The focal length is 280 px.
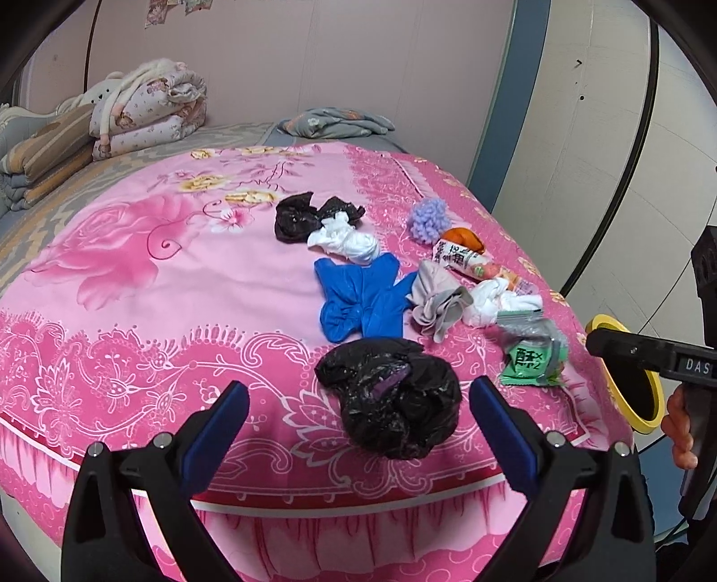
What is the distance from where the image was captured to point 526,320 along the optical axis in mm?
204

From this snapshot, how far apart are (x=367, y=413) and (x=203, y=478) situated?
0.267ft

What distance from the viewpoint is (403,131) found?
1.48 meters

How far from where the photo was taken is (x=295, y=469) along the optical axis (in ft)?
0.43

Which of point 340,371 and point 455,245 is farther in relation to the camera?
point 455,245

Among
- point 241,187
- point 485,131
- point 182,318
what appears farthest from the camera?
point 485,131

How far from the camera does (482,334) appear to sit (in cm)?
23.7

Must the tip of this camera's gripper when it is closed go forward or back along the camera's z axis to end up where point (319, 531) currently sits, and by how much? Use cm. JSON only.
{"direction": "back", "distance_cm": 2.4}

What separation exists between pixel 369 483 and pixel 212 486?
0.290 feet

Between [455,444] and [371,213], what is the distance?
13.11 inches

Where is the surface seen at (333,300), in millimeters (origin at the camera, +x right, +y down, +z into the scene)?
(-20, -4, 214)

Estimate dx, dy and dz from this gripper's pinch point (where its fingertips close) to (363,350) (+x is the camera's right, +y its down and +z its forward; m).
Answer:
(0.003, -0.010, 0.018)

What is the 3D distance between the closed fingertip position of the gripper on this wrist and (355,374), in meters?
0.007

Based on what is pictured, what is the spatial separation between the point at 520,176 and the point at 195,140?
167.4cm

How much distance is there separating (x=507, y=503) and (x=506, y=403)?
4.07 inches

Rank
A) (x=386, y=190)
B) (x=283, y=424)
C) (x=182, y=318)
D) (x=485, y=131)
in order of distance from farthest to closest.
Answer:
(x=485, y=131)
(x=386, y=190)
(x=182, y=318)
(x=283, y=424)

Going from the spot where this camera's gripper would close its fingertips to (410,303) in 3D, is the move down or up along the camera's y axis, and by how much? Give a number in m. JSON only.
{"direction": "up", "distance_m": 0.036}

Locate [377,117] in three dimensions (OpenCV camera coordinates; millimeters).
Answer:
(100, -1020, 1245)

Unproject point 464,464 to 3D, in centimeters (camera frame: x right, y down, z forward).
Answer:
(6.5, 9.7, 13.8)

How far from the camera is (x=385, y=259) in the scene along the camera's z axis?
1.012 ft

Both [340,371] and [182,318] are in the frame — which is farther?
[182,318]

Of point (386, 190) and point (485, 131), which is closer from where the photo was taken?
point (386, 190)

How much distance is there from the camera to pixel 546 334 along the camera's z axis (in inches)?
7.37

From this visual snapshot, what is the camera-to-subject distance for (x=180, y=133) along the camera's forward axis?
959 mm

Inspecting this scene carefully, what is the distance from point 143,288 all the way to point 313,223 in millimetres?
204

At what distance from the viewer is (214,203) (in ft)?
1.18

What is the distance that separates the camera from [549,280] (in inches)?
40.97
